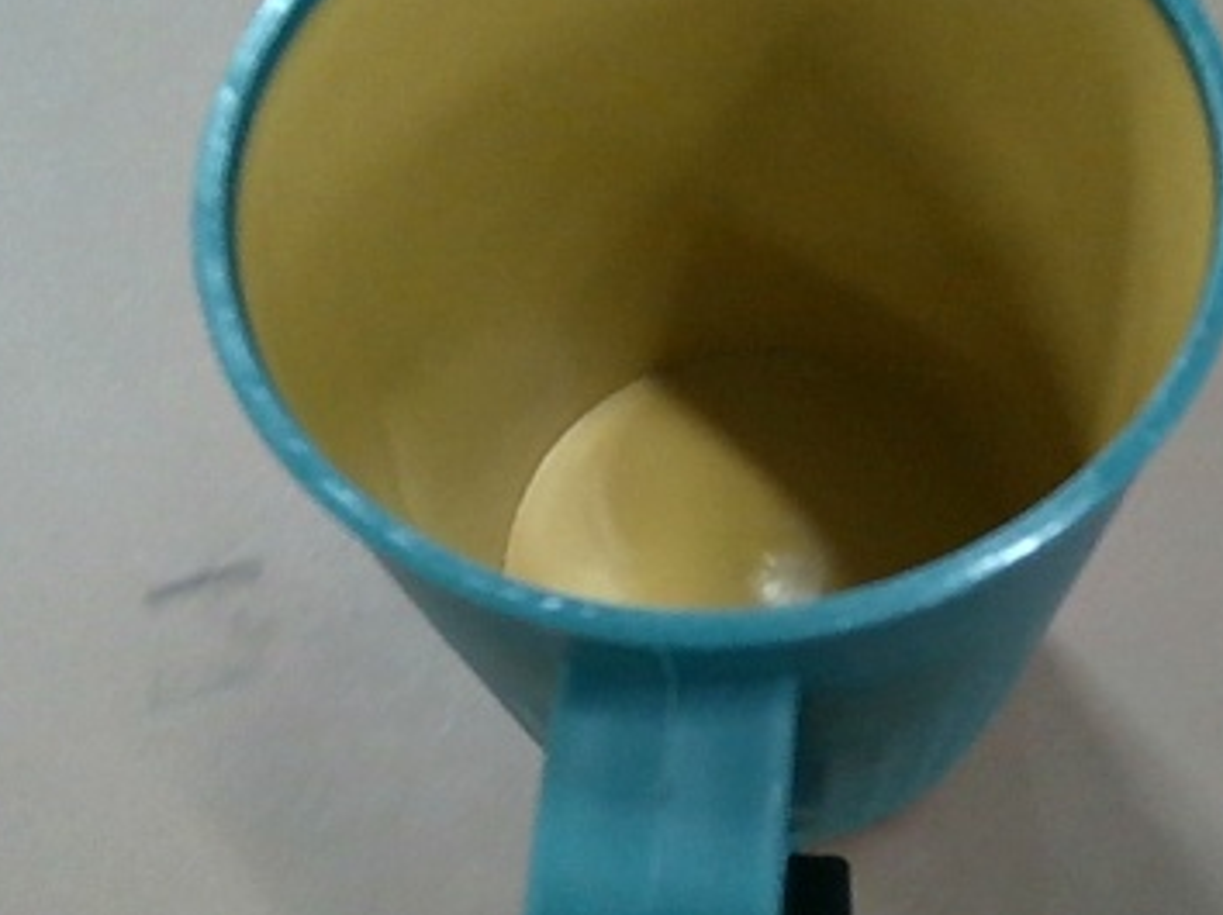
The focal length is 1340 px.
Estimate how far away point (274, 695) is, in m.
0.215
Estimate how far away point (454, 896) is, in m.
0.192
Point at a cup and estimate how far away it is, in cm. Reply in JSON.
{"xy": [727, 191], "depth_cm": 16.4}
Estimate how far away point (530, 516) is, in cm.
18.3
